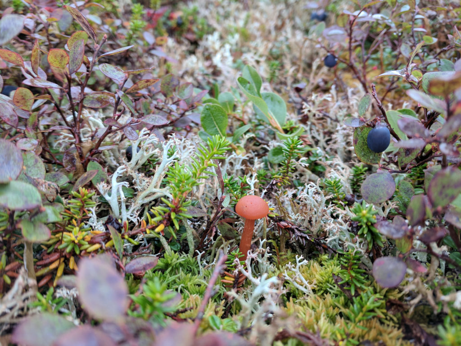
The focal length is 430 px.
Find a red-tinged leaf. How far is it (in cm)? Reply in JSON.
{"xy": [101, 289], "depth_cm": 11.6}
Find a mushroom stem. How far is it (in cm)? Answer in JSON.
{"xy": [246, 238], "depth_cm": 17.7}
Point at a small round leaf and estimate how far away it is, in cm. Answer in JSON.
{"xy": [389, 271], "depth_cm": 14.4}
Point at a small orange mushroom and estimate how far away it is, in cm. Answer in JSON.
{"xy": [250, 216], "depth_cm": 16.3}
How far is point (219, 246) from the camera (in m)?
0.19
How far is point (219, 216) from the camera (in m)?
0.18
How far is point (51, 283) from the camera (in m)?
0.15
